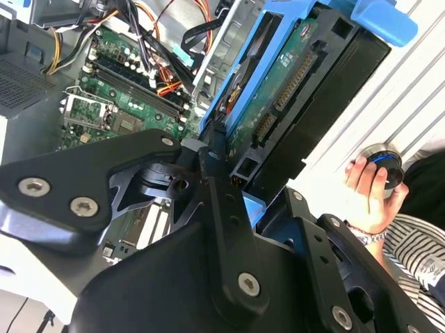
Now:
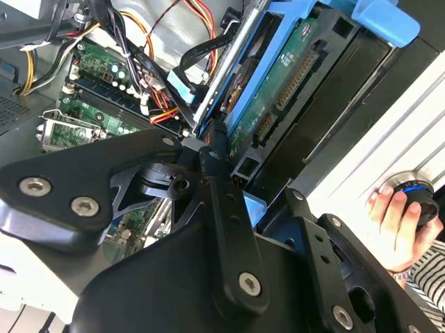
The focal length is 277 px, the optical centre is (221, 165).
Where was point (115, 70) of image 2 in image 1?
[127, 52]
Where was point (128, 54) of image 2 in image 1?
[140, 36]
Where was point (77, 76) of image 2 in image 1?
[95, 57]
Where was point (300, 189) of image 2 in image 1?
hidden
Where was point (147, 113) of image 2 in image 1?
[154, 86]
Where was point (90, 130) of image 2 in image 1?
[105, 105]
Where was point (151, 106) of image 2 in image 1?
[158, 79]
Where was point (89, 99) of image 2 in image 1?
[104, 77]
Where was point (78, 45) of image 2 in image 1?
[97, 31]
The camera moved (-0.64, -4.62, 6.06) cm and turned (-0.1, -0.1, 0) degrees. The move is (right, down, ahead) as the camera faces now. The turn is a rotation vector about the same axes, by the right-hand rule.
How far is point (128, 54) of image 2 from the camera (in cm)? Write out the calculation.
Match in image 1: (140, 36)
Lens distortion: small
Without the rotation = (140, 36) rotated by (0.1, 0.1, 0) degrees = (140, 35)
Parallax in y = 35 - 54 = -19 px
Pixels from centre = 35 - 165 = -130 px
Depth = (focal length × move down - pixels from centre × move ahead) / parallax = (277 × (-4.62) - (-130) × 6.06) / (-19) = (-1279.74 - (-787.8)) / (-19) = -491.94 / (-19) = 25.9 cm
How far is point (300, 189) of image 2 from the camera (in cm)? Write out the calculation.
Match in image 1: hidden, so can't triangulate
Depth ≈ 21.0 cm
